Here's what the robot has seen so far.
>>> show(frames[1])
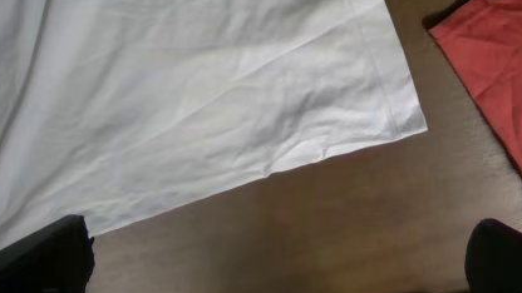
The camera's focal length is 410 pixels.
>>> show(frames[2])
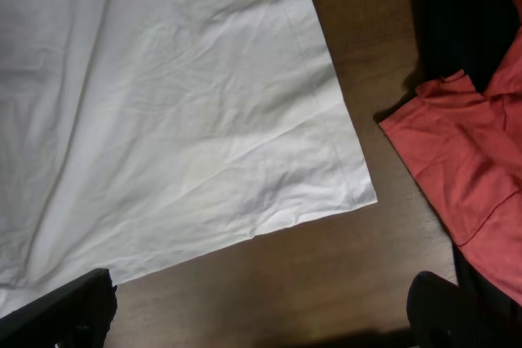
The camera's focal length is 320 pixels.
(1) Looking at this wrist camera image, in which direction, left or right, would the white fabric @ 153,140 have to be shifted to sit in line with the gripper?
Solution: right
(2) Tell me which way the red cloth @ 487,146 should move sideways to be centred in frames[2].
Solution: left
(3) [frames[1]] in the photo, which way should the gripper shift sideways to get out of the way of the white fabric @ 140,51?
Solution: right
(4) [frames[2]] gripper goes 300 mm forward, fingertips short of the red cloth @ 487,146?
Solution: Nope
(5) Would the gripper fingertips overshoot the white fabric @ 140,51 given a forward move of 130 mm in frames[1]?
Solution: Nope
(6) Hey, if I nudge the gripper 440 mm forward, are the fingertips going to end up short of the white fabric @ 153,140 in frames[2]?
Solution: Nope
